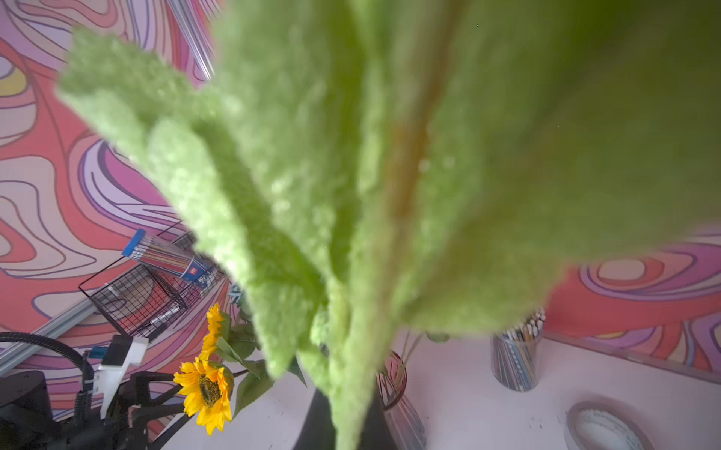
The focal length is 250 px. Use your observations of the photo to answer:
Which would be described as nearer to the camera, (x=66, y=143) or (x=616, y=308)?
(x=616, y=308)

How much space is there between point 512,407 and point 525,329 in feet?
0.600

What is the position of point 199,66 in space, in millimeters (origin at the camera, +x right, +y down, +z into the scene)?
(-434, -432, 736)

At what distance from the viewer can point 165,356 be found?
741 millimetres

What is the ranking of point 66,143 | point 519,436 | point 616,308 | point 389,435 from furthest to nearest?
point 66,143 → point 616,308 → point 519,436 → point 389,435

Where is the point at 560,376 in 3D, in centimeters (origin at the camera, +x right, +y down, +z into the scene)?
(43.7, 29.2, 51.8)

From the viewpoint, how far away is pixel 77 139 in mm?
563

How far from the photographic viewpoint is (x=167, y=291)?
67.5 cm

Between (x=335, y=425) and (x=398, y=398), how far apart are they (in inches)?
15.20

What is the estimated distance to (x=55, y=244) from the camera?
545 millimetres

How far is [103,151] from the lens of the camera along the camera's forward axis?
596mm

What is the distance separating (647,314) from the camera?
0.479 m

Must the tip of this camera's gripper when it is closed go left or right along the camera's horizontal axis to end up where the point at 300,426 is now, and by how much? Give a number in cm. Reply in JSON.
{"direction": "left", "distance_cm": 11.2}

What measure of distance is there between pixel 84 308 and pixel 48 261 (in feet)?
0.385

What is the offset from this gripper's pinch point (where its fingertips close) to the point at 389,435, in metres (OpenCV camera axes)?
(0.009, -0.004, -0.035)

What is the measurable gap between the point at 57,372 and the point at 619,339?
1.219 m

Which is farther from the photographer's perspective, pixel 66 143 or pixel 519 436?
pixel 66 143

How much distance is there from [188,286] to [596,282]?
3.031ft

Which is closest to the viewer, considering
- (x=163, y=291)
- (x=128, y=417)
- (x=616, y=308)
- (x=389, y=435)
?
(x=389, y=435)

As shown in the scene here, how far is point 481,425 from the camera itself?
1.613ft

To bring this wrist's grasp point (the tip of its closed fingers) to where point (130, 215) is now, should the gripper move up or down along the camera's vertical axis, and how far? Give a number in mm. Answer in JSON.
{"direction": "up", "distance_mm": 74}

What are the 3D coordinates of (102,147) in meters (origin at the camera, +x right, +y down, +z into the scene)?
(-0.581, -0.171, 0.595)

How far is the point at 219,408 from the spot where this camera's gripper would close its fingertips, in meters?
0.304

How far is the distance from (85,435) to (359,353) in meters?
0.490

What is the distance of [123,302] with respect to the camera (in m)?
0.626

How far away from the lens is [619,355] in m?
0.523

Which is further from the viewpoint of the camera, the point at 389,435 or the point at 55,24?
the point at 55,24
